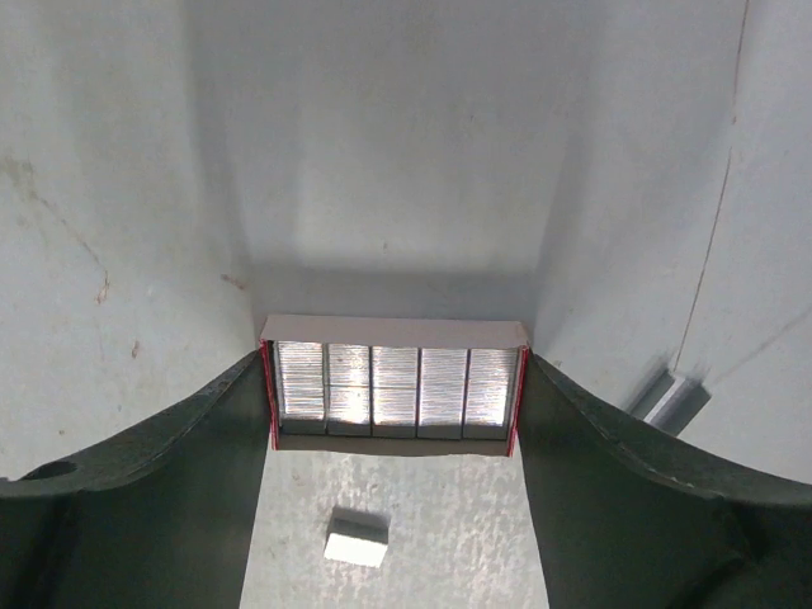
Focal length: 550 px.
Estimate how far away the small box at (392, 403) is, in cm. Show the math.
Physical span ≈ 3.8 cm
Edge pixels: (391, 453), (395, 319)
Span in pixels = √((395 − 391)² + (453 − 319)²) = 134 px
Depth = focal length × physical span / span in pixels = 550 × 3.8 / 134 = 15.6 cm
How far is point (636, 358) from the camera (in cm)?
14.9
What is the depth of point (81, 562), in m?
0.057
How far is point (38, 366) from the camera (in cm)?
15.5
